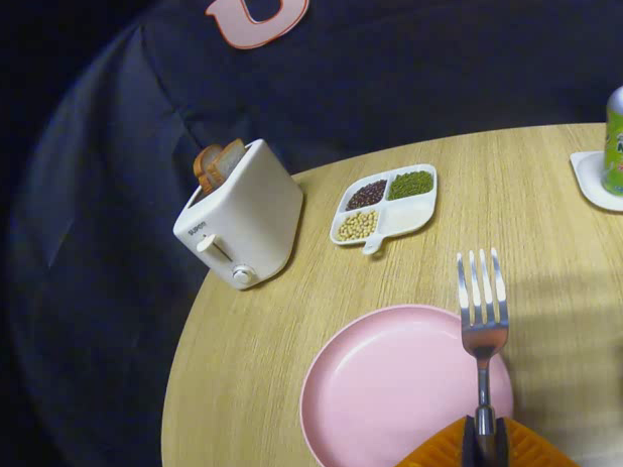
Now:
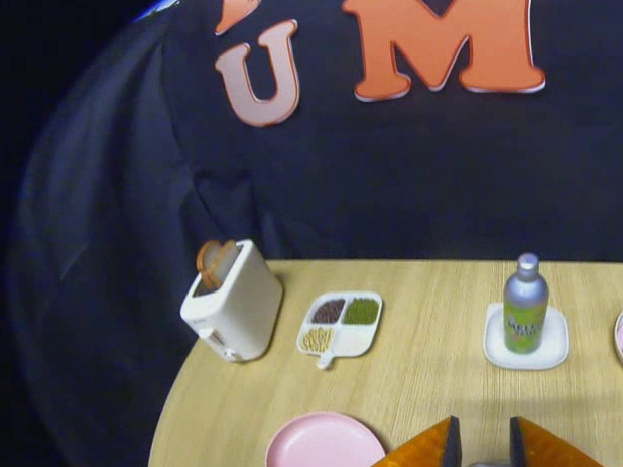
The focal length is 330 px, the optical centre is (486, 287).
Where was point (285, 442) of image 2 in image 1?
[329, 372]
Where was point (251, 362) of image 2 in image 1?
[270, 282]
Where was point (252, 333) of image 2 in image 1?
[268, 238]
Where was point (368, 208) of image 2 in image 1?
[392, 97]
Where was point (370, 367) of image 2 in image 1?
[437, 242]
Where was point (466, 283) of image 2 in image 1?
[532, 143]
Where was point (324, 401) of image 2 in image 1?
[378, 300]
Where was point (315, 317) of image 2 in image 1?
[350, 204]
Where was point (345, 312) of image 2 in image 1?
[389, 190]
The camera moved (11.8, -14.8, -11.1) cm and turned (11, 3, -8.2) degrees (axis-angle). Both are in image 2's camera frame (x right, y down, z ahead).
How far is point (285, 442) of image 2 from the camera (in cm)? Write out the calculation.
Same point in image 1: (329, 372)
Lens distortion: too large to triangulate
Estimated depth ≈ 38.0 cm
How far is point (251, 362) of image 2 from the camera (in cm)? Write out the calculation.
Same point in image 1: (270, 282)
Lens distortion: too large to triangulate
Estimated depth ≈ 50.7 cm
